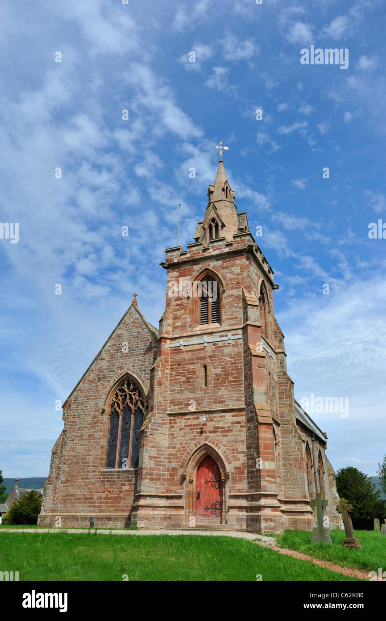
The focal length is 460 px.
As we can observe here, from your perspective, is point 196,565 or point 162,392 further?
point 162,392

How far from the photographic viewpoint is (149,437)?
66.7ft

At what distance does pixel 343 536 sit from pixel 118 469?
34.3 ft

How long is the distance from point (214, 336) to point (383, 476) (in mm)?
49127

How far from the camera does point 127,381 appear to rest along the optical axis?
24.0m

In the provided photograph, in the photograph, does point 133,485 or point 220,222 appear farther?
point 220,222

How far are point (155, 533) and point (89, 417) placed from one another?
9886mm

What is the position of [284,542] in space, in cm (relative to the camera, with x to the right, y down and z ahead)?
(291, 738, 1452)

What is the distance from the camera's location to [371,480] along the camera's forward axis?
157ft

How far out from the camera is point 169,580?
8875 millimetres

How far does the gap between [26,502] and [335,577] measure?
27509 millimetres

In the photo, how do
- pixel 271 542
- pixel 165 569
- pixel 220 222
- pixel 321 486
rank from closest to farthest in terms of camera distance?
1. pixel 165 569
2. pixel 271 542
3. pixel 220 222
4. pixel 321 486

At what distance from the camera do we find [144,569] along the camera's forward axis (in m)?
9.69

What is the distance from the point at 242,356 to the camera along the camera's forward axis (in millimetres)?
20953

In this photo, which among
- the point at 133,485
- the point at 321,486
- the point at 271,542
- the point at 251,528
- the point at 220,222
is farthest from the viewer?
the point at 321,486

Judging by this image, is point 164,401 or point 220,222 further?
point 220,222

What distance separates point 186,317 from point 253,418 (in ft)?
21.6

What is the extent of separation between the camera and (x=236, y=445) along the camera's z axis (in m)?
19.4

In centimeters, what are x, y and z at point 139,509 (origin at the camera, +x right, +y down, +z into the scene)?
(-226, 834, 1908)

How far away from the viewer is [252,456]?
18656mm

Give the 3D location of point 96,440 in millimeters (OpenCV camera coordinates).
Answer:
(-4909, 6602, 23219)

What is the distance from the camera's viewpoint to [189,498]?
64.3 ft

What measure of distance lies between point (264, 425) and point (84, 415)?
33.8 feet
